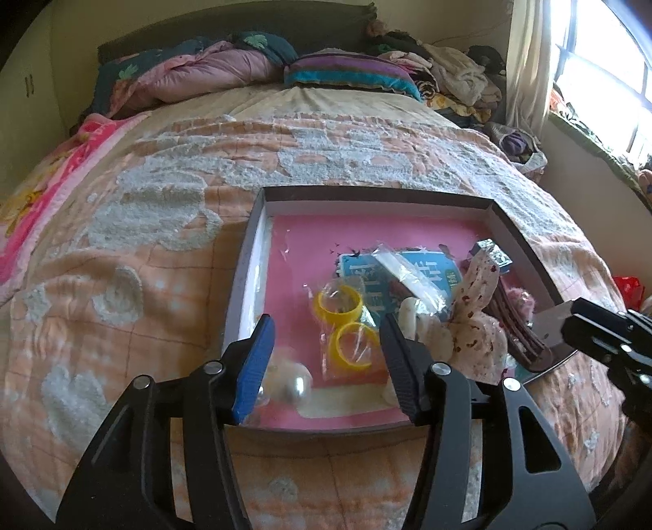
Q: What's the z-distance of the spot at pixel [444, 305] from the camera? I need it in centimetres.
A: Looks like 19.2 cm.
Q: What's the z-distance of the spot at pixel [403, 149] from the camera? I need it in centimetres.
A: Looks like 44.7 cm.
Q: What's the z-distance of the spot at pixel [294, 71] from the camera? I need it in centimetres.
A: Looks like 81.2 cm.
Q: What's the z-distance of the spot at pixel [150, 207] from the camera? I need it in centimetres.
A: Looks like 27.5 cm.
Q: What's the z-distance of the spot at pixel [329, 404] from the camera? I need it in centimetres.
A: Looks like 14.7 cm.
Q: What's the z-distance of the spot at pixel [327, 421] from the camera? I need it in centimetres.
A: Looks like 13.7 cm.
